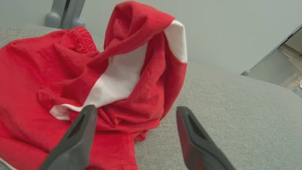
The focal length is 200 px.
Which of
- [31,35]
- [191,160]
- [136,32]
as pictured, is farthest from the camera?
[31,35]

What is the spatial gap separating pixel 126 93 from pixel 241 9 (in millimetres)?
757

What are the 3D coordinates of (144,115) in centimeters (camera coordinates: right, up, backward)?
(-0.6, -2.9, -18.8)

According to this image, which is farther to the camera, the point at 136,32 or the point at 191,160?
the point at 136,32

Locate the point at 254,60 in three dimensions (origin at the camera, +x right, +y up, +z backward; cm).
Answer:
(52.4, 12.4, -109.2)

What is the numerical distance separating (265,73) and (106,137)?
2803 mm

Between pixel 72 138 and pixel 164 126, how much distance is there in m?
0.20

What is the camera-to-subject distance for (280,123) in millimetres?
483

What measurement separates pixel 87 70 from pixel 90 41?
0.348 ft

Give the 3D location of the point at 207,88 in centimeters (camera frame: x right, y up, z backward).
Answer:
(11.1, -0.7, -41.4)

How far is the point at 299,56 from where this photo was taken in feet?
13.55

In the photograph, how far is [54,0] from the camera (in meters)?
0.52

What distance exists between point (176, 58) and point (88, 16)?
0.50m

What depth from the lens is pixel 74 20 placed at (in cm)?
57.4

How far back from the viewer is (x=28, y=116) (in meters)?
0.16

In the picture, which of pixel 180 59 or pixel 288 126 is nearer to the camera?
pixel 180 59

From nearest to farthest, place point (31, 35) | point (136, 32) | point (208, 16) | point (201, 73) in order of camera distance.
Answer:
point (136, 32), point (31, 35), point (201, 73), point (208, 16)

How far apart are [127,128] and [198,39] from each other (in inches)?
27.75

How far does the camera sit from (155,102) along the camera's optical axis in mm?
185

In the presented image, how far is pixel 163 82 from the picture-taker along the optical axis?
18.6 centimetres

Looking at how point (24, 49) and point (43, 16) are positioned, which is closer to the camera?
point (24, 49)

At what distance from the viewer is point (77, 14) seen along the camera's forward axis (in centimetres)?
56.9

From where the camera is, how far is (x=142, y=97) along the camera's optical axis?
0.568ft
